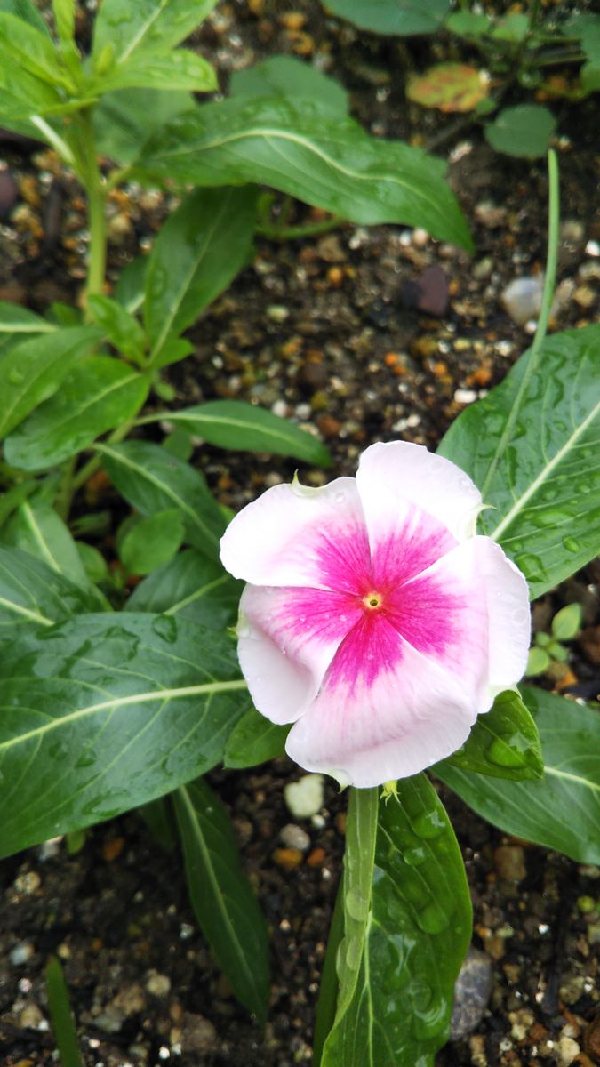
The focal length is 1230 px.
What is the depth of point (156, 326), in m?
0.227
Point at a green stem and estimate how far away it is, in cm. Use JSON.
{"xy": [540, 322], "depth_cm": 18.8}
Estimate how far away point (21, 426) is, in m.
0.211
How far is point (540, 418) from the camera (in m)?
0.199
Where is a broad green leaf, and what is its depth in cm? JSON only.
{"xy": [306, 164], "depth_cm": 21.0}
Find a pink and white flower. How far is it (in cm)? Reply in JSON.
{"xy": [375, 614], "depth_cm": 16.3}
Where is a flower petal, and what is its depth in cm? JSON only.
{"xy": [380, 710], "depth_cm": 15.7}
